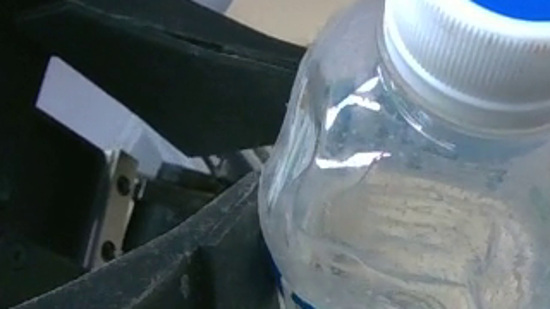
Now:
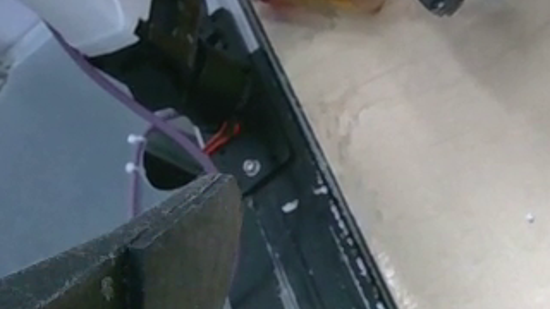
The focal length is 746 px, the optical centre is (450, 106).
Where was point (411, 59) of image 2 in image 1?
hidden
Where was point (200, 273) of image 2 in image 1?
on the gripper
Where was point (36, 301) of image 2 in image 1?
on the gripper
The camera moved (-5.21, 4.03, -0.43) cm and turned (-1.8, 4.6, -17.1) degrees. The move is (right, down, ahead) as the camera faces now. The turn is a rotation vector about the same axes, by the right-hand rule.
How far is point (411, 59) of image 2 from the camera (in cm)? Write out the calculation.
Same point in image 1: hidden, so can't triangulate
Depth by eye ~ 59.6 cm
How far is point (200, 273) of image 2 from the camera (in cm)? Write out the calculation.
Same point in image 1: it moves with the camera, so can't triangulate
Depth by eye ~ 12.4 cm
